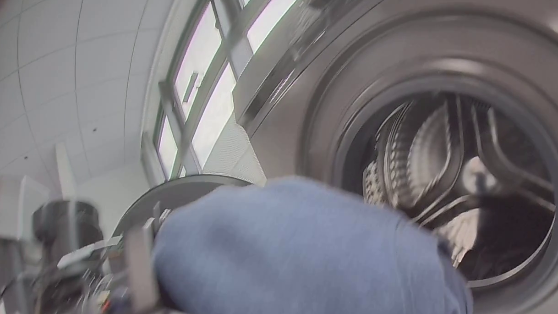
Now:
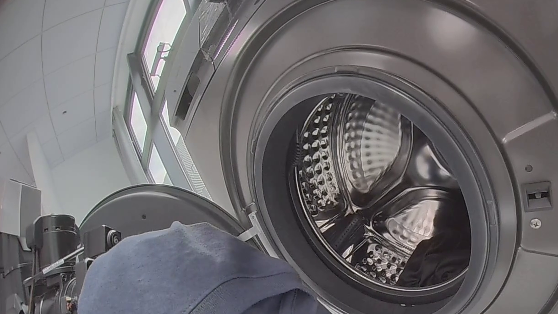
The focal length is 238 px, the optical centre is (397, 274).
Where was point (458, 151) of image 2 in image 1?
[544, 136]
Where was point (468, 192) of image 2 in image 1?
[553, 168]
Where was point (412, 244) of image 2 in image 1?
[459, 253]
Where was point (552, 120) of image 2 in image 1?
out of view
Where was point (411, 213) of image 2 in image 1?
[455, 224]
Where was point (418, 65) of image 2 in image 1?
[509, 71]
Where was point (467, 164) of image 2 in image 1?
[552, 145]
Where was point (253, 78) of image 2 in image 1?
[345, 77]
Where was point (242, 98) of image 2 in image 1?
[329, 97]
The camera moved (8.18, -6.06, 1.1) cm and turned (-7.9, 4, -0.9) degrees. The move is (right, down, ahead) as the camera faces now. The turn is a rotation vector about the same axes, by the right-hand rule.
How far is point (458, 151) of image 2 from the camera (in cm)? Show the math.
Same point in image 1: (544, 136)
Lens distortion: too large to triangulate
Depth ≈ 16.1 cm
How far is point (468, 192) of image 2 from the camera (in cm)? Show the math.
Same point in image 1: (553, 168)
Lens distortion: too large to triangulate
Depth ≈ 17.7 cm
